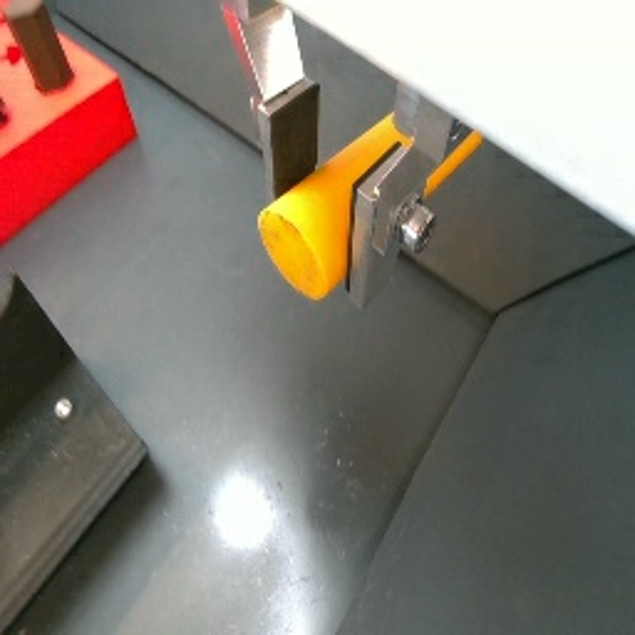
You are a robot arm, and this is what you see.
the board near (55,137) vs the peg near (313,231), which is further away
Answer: The board.
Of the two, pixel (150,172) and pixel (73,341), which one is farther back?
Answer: Pixel (150,172).
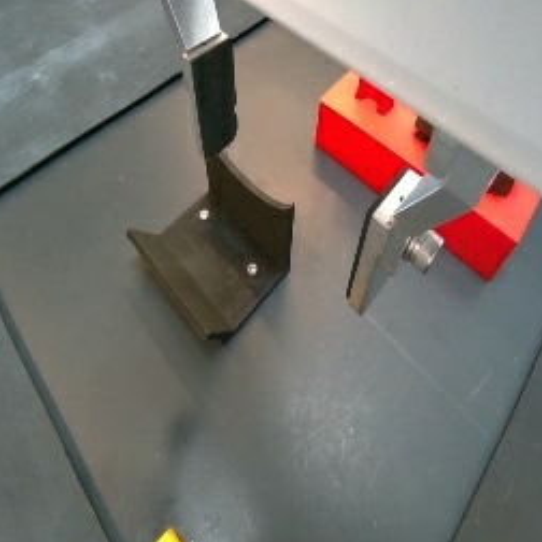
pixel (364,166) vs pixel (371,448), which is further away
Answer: Pixel (364,166).
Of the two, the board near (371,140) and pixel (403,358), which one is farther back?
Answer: The board near (371,140).
